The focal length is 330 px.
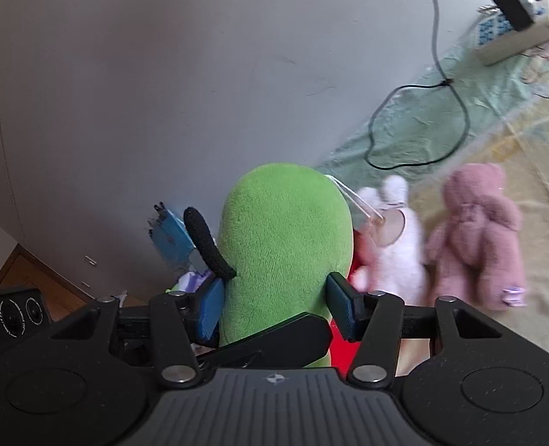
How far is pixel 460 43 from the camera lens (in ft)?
1.566

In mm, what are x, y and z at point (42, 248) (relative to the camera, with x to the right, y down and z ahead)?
(-1748, 225, 1995)

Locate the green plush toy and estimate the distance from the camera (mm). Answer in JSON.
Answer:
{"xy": [284, 240], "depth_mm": 139}

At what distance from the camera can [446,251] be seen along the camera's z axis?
0.272 meters

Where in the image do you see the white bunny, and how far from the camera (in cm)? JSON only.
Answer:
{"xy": [391, 240], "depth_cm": 31.5}

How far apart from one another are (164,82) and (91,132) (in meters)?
0.395

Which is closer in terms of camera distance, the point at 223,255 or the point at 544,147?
the point at 223,255

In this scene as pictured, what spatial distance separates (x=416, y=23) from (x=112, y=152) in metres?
0.970

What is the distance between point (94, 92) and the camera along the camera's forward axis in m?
0.810

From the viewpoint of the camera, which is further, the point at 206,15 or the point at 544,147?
the point at 206,15

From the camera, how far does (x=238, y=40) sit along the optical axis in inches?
24.29

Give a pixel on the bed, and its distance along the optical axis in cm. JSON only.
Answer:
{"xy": [538, 187], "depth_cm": 23.5}

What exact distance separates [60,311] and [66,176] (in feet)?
5.671

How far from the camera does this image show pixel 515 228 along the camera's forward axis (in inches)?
8.53

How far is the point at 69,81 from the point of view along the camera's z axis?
0.796m

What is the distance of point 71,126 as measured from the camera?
0.942 m

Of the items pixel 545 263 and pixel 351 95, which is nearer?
pixel 545 263

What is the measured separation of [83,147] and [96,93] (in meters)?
0.281

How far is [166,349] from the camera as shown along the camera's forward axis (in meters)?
0.066

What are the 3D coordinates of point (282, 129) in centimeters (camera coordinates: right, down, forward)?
(2.0, -22.5, 76.8)
